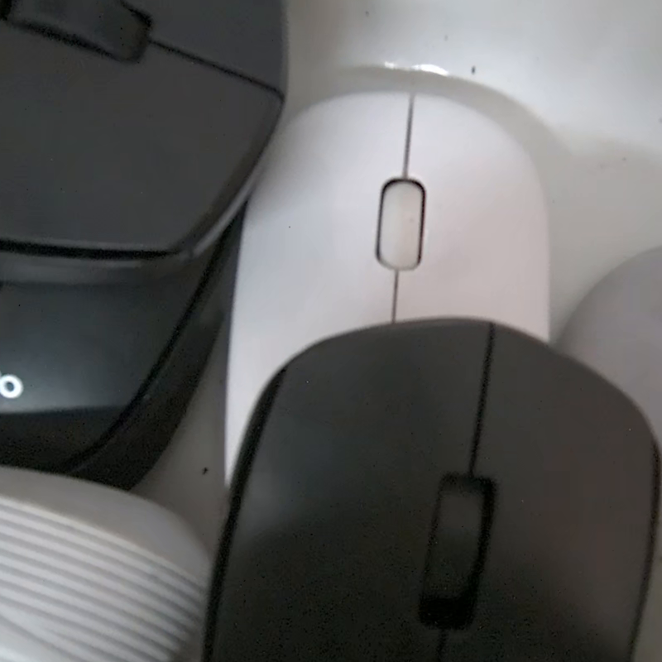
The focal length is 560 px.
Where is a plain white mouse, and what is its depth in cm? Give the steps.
Location: (396, 217)
Edges: (236, 283), (548, 283)
Size in the image = 548 - 236 = 312 px
Physical size ~ 5.6 cm
Depth = focal length * physical size / size in the image = 560 * 5.6 / 312 = 10.1 cm
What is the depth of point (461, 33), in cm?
10.6
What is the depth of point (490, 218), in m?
0.10
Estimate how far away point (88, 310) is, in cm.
9.7
